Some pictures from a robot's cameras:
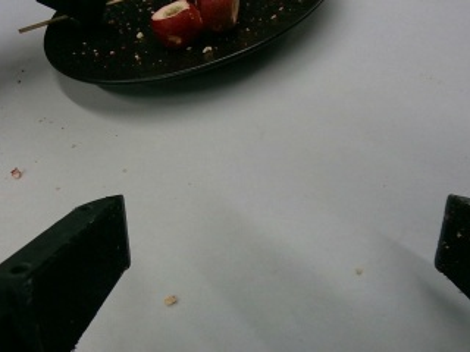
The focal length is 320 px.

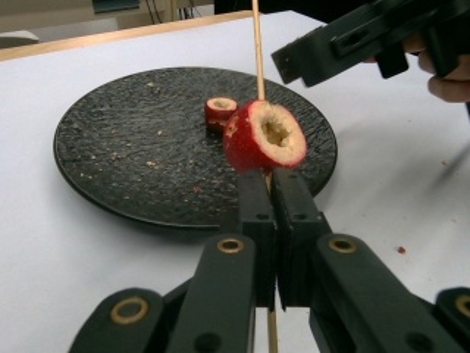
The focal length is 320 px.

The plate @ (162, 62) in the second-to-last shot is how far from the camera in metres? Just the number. 0.186
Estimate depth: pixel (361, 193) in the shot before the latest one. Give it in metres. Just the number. 0.125
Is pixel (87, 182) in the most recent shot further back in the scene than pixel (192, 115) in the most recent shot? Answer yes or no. no
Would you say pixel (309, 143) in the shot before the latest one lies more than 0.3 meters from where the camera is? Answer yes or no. no
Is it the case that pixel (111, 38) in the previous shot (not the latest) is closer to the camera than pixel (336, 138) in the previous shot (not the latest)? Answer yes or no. no
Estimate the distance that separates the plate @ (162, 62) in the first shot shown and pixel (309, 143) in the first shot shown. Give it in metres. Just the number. 0.099
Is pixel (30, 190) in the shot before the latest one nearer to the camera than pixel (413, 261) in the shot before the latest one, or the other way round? pixel (413, 261) in the shot before the latest one
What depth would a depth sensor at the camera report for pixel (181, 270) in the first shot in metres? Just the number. 0.125
